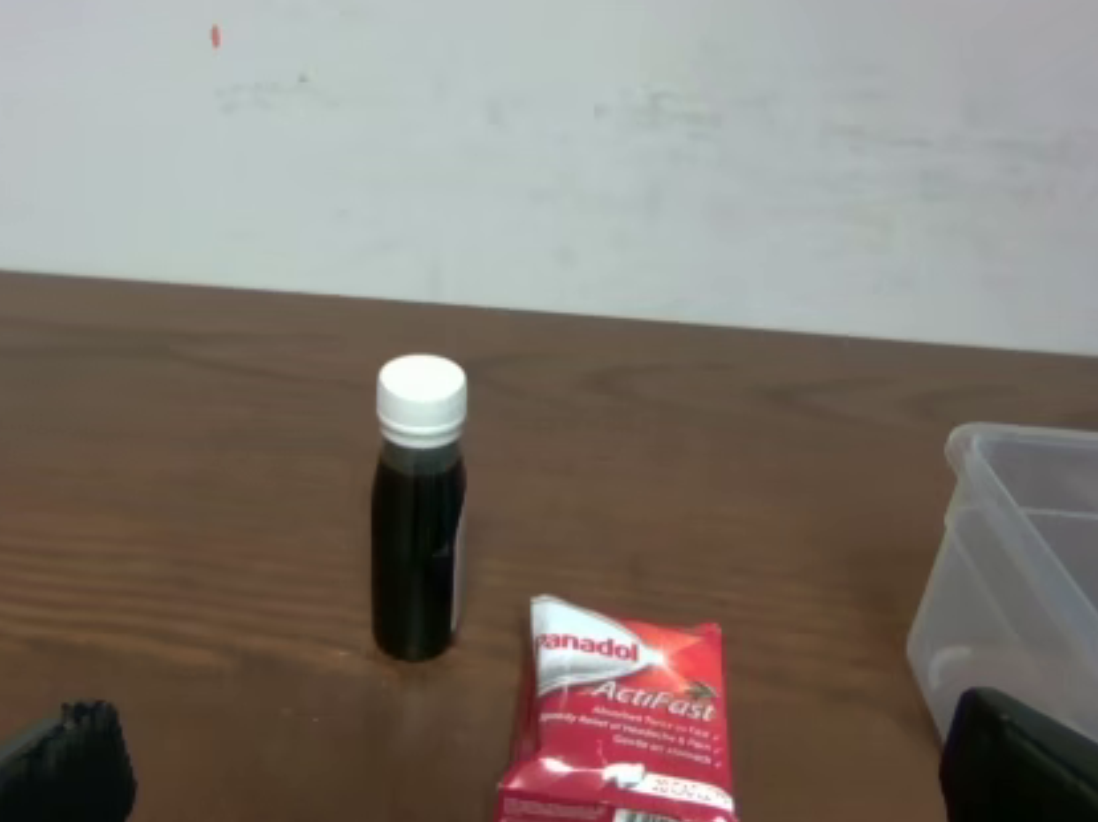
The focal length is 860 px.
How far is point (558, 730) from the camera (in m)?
0.259
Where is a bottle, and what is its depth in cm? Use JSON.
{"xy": [423, 383], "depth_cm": 28.0}
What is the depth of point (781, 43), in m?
0.506
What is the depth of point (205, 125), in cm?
54.0
